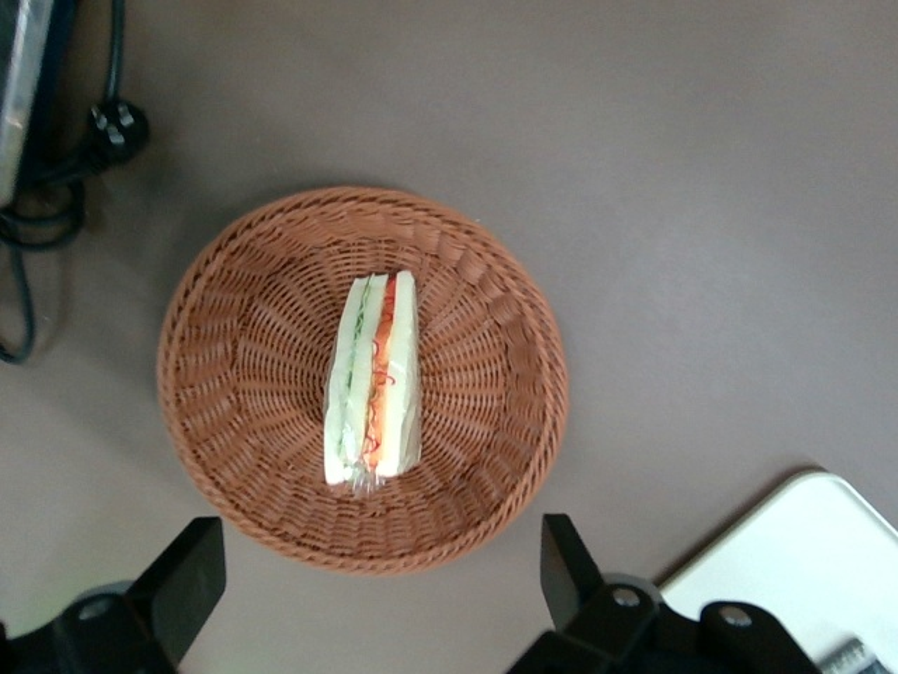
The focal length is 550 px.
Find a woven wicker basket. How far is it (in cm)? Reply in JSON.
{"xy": [212, 423], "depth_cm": 41.9}
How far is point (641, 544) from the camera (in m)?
0.481
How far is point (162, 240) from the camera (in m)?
0.416
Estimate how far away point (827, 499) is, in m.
0.464
